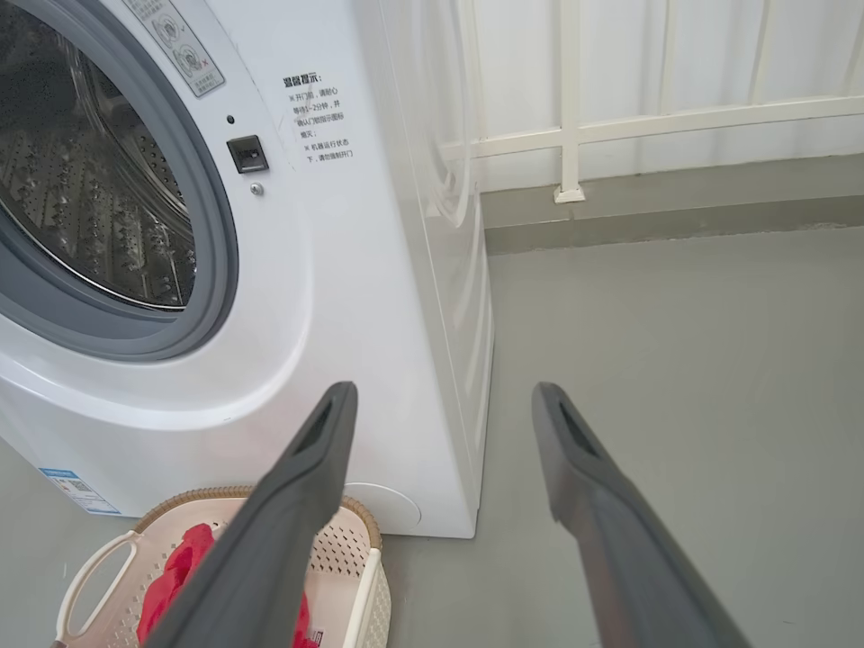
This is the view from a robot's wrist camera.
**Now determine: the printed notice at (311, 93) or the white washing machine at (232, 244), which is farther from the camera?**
It would be the white washing machine.

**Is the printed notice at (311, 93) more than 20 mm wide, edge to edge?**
yes

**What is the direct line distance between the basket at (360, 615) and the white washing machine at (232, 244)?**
Straight line: 0.305 m.

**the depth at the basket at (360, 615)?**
Depth: 0.338 m.

